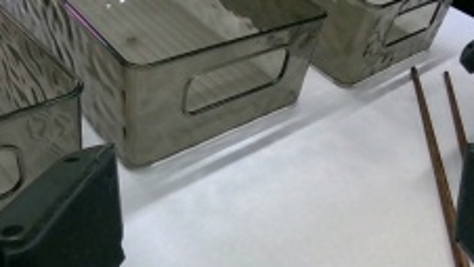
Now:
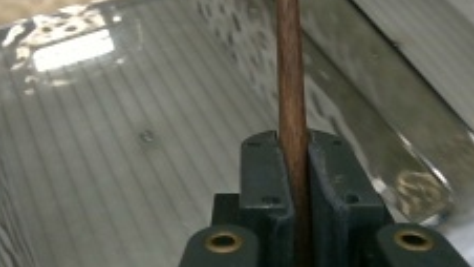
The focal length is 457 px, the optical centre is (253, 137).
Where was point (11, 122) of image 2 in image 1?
out of view
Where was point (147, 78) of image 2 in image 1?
out of view
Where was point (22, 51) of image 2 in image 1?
out of view
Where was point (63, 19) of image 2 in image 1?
out of view
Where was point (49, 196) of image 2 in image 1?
out of view
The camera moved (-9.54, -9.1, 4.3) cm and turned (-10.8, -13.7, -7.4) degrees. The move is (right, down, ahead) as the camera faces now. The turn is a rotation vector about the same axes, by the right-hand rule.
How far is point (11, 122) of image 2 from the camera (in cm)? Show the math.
Same point in image 1: out of view, so can't triangulate
Depth: about 25.7 cm
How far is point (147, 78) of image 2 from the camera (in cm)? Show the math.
Same point in image 1: out of view, so can't triangulate
Depth: about 28.5 cm
